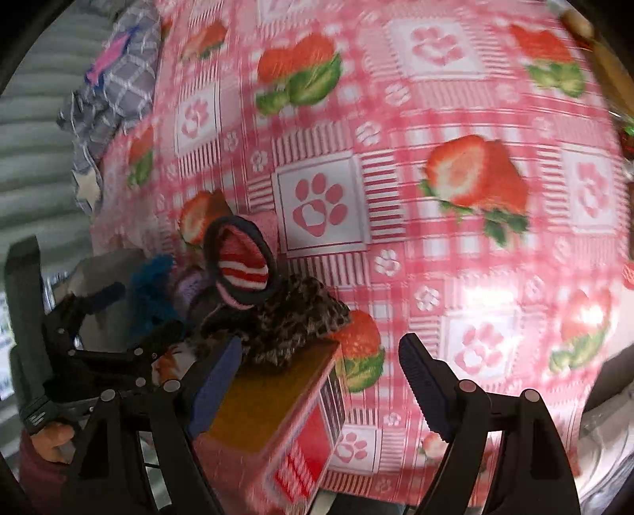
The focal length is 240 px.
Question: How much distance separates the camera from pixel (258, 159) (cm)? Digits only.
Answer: 18.7

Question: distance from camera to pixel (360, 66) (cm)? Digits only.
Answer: 14.1

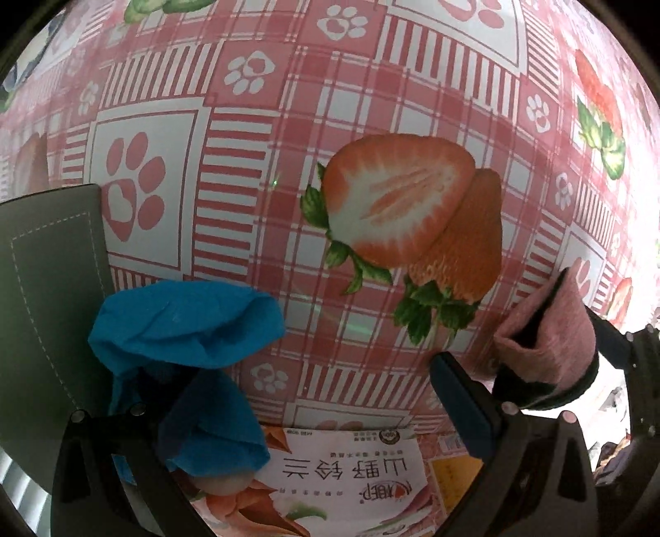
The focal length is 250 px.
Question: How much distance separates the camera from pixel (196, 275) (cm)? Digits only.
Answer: 9.4

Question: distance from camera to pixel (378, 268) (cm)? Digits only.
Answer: 9.3

